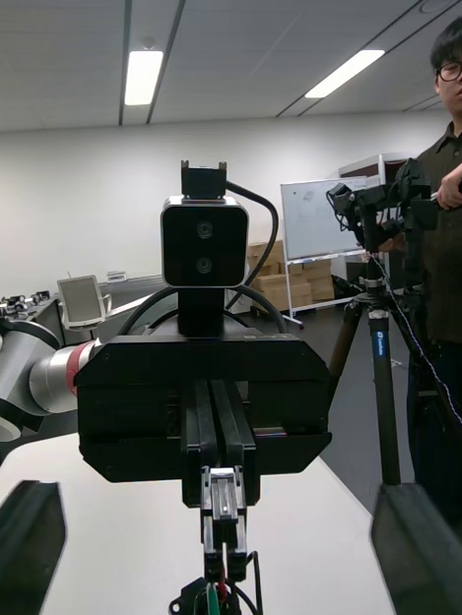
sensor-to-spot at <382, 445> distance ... 3.0 feet.
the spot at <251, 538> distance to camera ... 2.1 feet.
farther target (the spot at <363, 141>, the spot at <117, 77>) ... The spot at <363, 141>.
